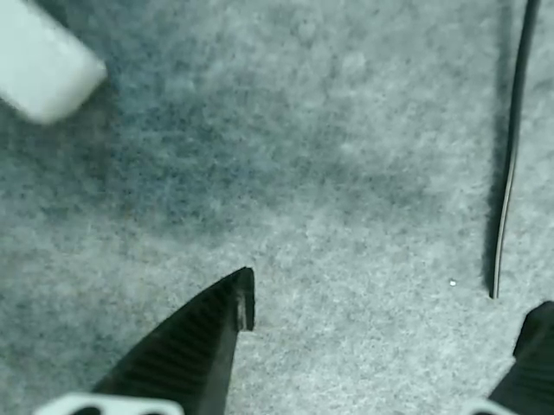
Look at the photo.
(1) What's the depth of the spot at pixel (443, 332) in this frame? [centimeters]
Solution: 15.2 cm
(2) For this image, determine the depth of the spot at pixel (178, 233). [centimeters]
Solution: 13.4 cm
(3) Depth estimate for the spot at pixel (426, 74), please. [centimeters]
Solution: 12.3 cm
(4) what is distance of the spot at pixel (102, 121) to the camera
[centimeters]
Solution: 12.2 cm
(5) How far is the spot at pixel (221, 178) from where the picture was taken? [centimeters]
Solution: 12.9 cm
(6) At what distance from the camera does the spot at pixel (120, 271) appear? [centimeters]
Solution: 13.7 cm
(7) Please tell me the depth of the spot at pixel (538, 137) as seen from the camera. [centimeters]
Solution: 13.1 cm
